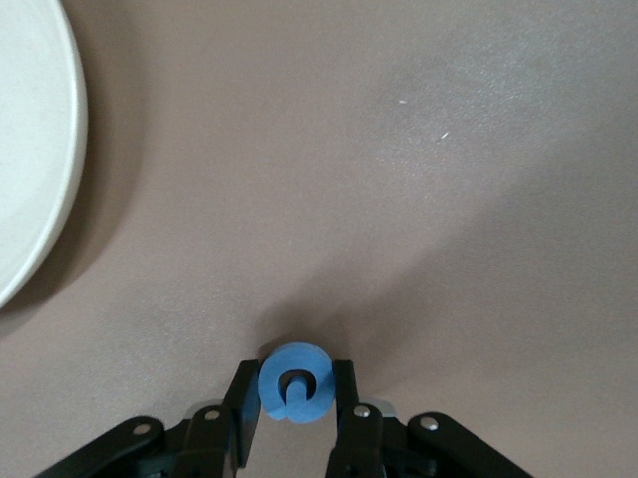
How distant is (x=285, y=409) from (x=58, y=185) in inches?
5.00

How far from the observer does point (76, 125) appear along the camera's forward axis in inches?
5.89

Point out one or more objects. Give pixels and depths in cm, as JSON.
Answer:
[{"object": "round blue letter", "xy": [295, 382], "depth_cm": 14.6}]

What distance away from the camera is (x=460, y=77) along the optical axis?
0.508 feet

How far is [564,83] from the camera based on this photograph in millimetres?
151

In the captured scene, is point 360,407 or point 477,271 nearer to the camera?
point 360,407

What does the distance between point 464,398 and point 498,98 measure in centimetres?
12.3

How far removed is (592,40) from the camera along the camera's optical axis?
15.0 cm

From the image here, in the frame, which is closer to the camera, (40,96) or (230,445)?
(230,445)

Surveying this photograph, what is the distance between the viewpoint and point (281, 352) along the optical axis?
14.9 centimetres

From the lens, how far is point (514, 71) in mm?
153

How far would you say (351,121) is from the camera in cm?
15.9

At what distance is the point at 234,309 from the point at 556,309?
0.431 feet

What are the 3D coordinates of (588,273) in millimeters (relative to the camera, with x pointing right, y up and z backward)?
(106, -13, -152)

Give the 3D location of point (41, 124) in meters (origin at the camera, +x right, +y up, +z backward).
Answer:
(-0.117, 0.049, -0.160)

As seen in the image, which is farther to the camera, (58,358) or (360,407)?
(58,358)

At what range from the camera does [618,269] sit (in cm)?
15.1

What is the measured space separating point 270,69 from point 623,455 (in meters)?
0.211
